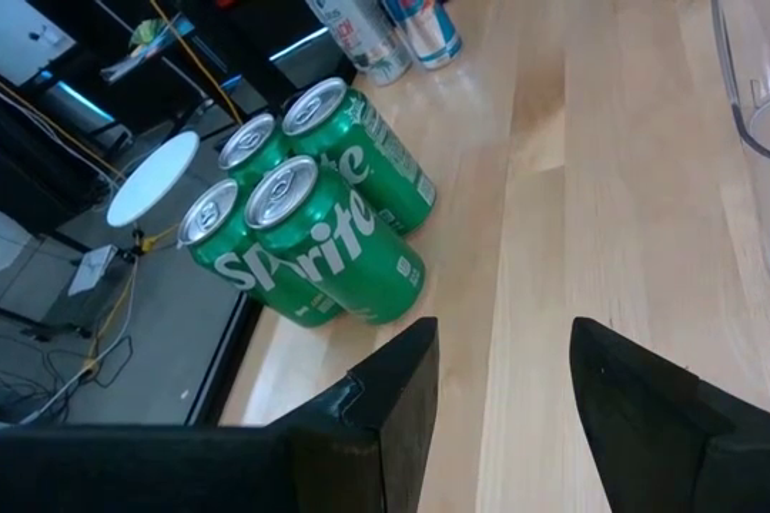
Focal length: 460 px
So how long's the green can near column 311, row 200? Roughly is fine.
~5 inches

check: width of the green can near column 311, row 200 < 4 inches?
yes

